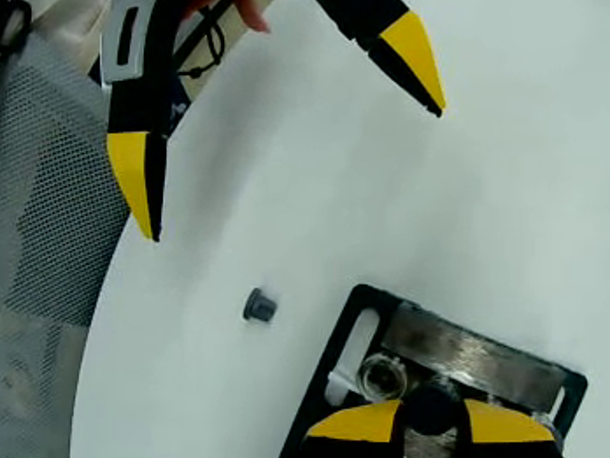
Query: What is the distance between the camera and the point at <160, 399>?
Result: 222 mm
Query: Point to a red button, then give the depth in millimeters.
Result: no red button in view
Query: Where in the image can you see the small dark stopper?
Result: <432, 409>
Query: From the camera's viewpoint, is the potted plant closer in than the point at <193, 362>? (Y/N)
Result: not in view
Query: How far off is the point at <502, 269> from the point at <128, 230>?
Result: 257 mm
